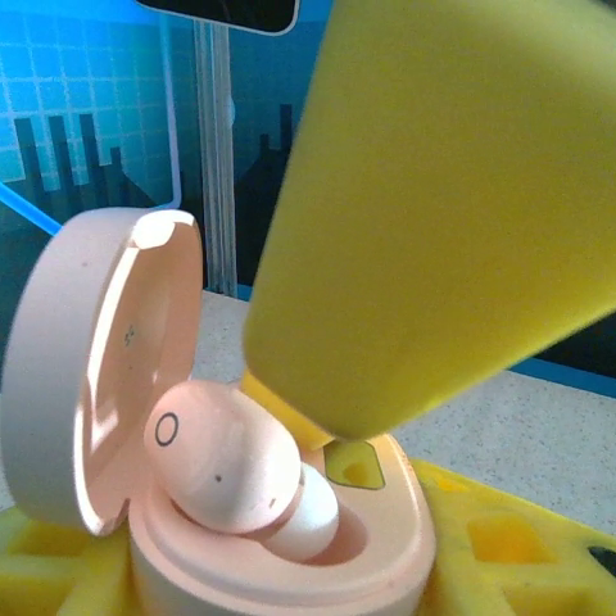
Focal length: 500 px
In image coordinates, must the charging case at (96, 304) move up or down to reach the seated earbud at (225, 458)?
=> down
If the robot picked up the charging case at (96, 304), would it need to carry it left or right to reach the seated earbud at (225, 458)?
=> right
